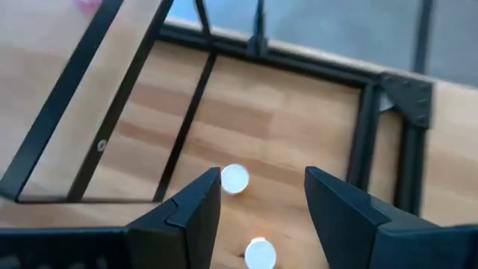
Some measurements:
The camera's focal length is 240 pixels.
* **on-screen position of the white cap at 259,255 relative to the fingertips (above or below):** below
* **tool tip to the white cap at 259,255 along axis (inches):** 2.4
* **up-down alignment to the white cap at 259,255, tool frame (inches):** 4.4 down
